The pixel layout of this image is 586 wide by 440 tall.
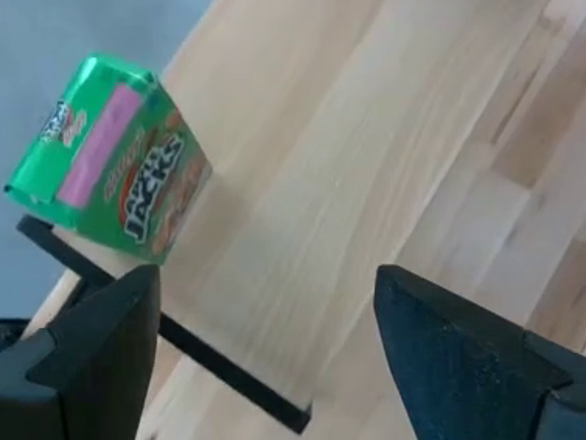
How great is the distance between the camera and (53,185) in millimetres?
191

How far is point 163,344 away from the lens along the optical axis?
0.445 metres

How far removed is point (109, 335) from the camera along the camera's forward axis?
70 millimetres

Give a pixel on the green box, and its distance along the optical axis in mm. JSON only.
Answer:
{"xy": [109, 157], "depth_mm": 201}

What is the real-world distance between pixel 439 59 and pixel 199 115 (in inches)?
6.21

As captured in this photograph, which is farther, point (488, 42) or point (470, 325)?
point (488, 42)

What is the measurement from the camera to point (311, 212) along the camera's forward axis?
1.025 ft

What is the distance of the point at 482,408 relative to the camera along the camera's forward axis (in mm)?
74

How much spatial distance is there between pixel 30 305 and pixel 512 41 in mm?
1385

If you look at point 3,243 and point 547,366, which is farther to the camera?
point 3,243

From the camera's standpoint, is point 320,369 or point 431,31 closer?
point 320,369

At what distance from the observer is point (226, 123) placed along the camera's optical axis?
12.92 inches

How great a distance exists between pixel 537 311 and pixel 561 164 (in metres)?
0.130

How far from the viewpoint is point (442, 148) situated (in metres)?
0.317

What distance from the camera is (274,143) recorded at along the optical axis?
323 millimetres

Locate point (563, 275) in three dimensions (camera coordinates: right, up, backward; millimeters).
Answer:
(218, -45, -441)

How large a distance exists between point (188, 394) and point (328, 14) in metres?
0.326

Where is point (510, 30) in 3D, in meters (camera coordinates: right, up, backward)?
(0.136, 0.120, -0.331)
